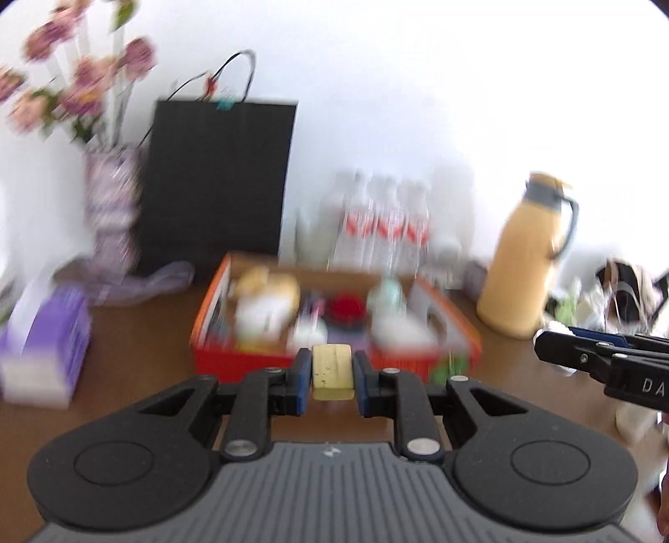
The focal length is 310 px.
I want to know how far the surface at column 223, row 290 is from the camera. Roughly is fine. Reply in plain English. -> From the viewpoint of this photo, the surface at column 223, row 290 is 17 in away.
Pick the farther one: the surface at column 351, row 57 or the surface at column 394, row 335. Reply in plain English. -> Between the surface at column 351, row 57 and the surface at column 394, row 335, the object deeper in the scene is the surface at column 351, row 57.
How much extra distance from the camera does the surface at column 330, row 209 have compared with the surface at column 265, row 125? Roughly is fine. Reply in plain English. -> The depth of the surface at column 330, row 209 exceeds that of the surface at column 265, row 125 by 7 in.
